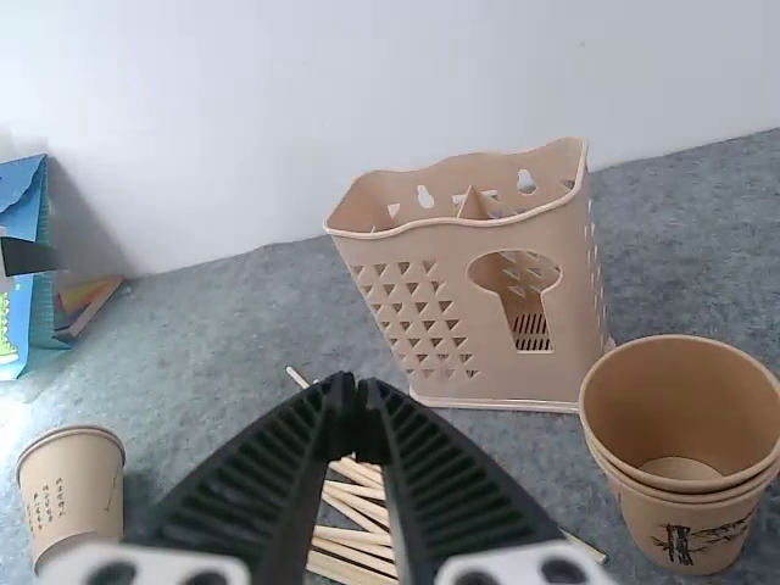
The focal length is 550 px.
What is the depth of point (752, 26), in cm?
47.7
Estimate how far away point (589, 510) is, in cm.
30.4
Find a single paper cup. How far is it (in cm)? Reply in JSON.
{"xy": [72, 486], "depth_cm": 36.8}
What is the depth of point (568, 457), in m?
0.332
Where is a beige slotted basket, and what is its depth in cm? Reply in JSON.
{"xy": [474, 293], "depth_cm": 31.2}
